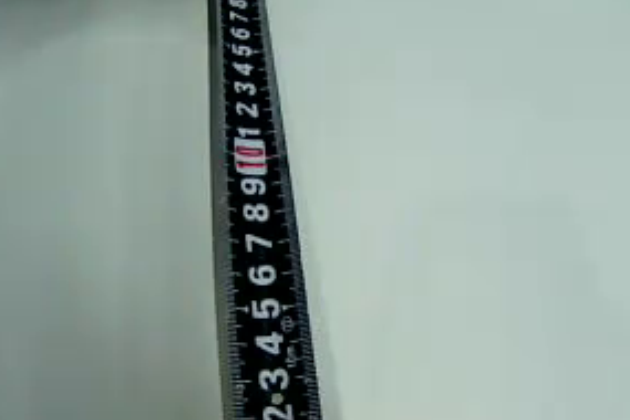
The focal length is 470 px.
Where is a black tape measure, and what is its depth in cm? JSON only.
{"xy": [266, 330], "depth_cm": 12.7}
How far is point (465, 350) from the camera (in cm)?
13.4
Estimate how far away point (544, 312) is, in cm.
13.7
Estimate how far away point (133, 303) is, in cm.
14.4
